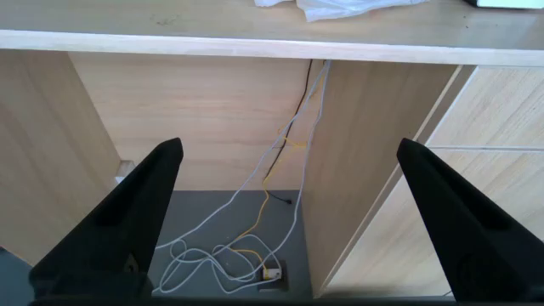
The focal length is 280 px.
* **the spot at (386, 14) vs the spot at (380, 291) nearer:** spot at (386, 14)
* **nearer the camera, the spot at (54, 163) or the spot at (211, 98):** spot at (54, 163)
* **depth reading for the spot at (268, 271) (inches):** 43.4
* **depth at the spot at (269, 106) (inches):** 38.0
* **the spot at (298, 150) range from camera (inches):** 44.0
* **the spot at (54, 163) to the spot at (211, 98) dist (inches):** 18.5
